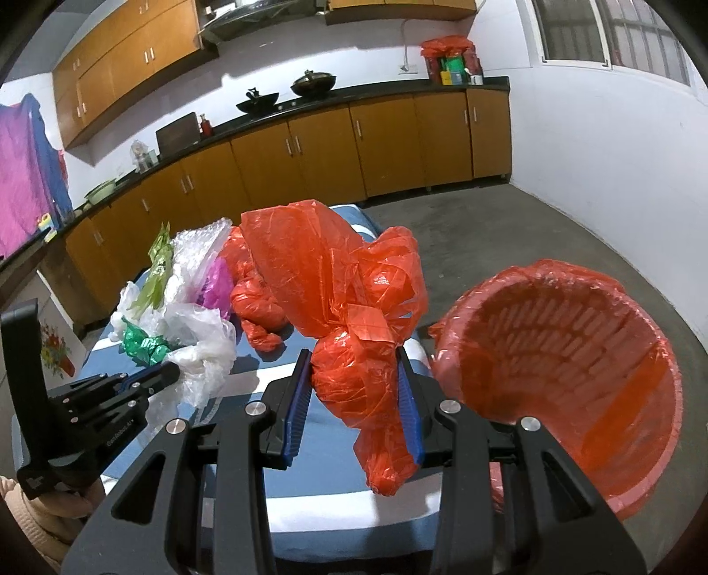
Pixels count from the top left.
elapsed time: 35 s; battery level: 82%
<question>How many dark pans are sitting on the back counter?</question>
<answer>There are two dark pans on the counter.</answer>
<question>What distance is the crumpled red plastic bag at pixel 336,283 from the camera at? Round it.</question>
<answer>It's roughly 10 cm from the lens.</answer>
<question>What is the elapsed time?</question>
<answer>35 seconds</answer>
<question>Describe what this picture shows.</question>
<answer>A black gripper holds a red plastic bag above a blue and white striped surface with more plastic bags on it, beside a red-lined basket in a kitchen with wooden cabinets.</answer>
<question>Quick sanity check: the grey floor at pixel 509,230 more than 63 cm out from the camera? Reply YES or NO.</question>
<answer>YES</answer>
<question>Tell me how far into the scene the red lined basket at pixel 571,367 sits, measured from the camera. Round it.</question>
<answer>I'd say 29 cm.</answer>
